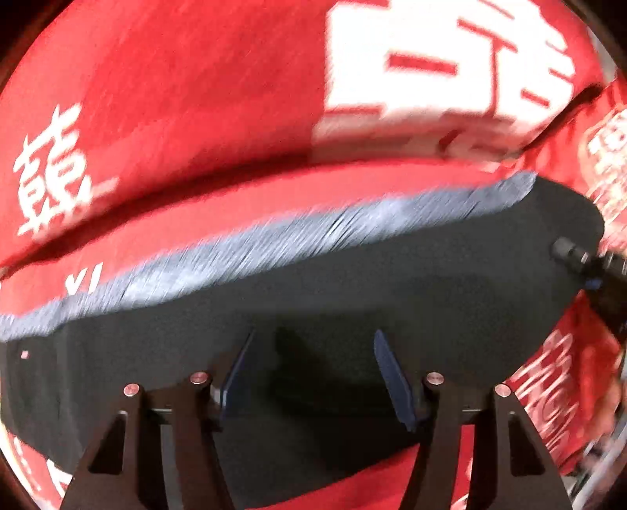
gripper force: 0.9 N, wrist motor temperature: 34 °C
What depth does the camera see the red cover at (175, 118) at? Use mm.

About 113 mm.

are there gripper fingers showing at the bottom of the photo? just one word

yes

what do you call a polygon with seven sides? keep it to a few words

a heptagon

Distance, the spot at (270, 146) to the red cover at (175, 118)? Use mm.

About 71 mm.

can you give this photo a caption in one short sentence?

a robot gripper reaches toward a dark item lying on red material with white characters.

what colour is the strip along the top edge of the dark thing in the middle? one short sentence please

the strip is grey.

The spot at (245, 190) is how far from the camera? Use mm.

About 187 mm.

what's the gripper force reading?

0.9 N

